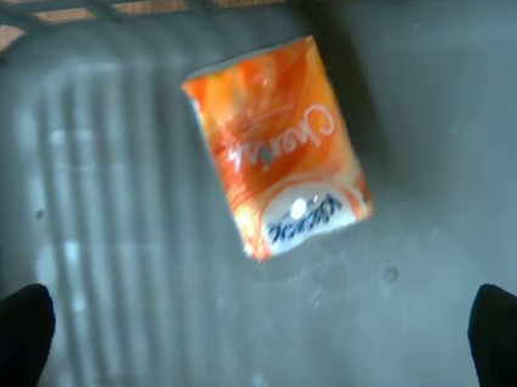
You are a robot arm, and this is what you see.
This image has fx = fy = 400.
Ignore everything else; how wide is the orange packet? 5.0 cm.
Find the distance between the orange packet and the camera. 14.4 cm.
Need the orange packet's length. 7.0 cm.
